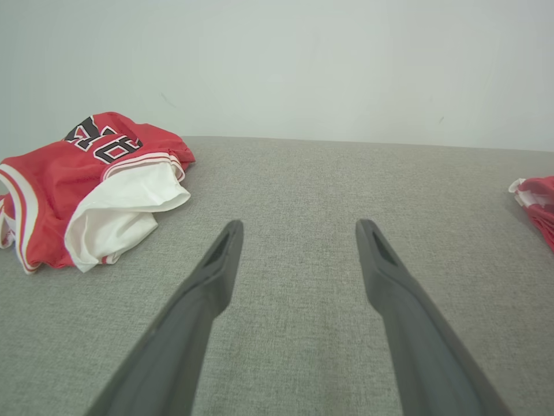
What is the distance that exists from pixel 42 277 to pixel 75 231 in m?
0.058

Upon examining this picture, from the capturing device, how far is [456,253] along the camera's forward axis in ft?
0.703

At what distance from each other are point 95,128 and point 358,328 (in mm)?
333

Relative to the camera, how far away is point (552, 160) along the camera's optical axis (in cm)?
36.5

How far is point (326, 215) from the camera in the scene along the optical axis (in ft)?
0.852

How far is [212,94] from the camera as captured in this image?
60.6 cm

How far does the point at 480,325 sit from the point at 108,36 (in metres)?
0.749

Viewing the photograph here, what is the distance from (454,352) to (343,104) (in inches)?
23.05

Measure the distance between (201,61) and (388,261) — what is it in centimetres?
61.0

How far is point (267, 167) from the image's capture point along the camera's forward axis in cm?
34.9

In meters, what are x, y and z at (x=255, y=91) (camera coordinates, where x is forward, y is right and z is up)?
(0.591, -0.042, 0.240)

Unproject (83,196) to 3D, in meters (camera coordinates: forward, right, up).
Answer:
(0.267, -0.178, 0.011)

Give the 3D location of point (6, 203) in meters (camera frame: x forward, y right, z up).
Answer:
(0.247, -0.232, 0.004)

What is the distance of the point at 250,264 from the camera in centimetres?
21.9

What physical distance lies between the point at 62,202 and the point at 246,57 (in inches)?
17.39

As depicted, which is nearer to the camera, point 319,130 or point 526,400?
point 526,400

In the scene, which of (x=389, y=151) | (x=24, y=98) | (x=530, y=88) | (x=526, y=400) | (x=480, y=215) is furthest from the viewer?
(x=24, y=98)

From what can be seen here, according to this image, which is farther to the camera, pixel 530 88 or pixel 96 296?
pixel 530 88

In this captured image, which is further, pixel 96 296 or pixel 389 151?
pixel 389 151

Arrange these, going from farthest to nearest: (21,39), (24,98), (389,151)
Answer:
1. (24,98)
2. (21,39)
3. (389,151)

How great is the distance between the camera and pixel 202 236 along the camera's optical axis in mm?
247

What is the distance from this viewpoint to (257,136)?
63.6cm

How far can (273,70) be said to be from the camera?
0.567 m
